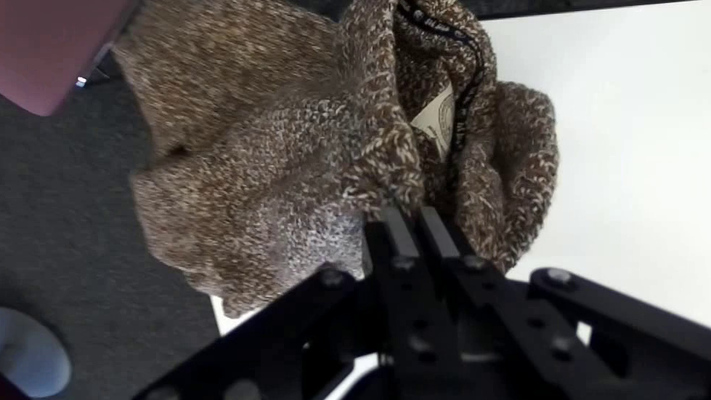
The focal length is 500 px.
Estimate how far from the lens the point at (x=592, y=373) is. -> ~84 millimetres
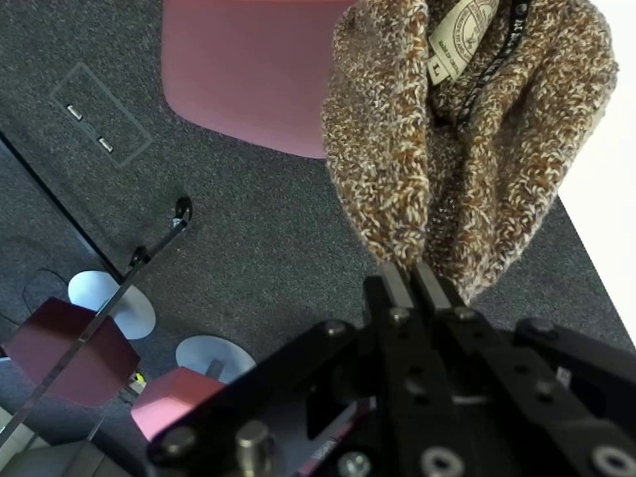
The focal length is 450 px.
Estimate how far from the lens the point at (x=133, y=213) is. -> ~1907 millimetres
